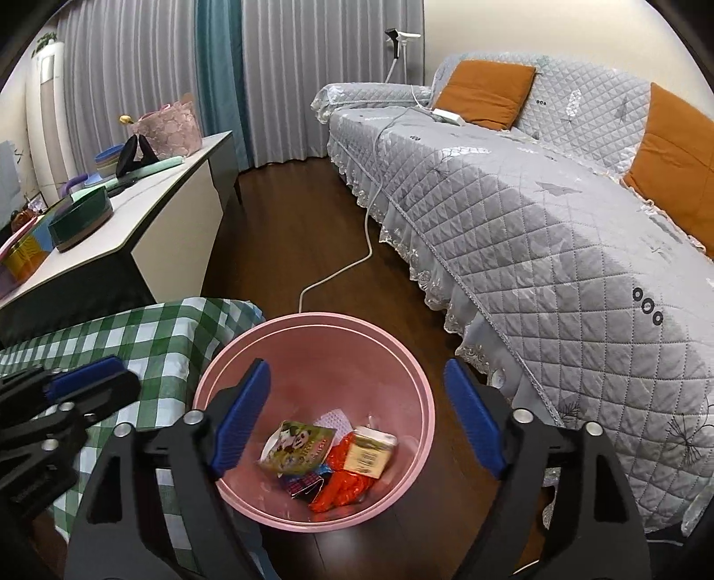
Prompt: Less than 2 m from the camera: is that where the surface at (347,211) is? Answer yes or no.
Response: yes

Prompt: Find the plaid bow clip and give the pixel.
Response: not in view

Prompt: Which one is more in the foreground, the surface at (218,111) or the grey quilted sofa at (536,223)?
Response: grey quilted sofa at (536,223)

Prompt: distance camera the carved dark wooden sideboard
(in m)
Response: not found

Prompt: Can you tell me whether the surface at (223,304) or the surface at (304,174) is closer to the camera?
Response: surface at (223,304)

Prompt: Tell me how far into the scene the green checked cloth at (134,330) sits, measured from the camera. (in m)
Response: 0.266

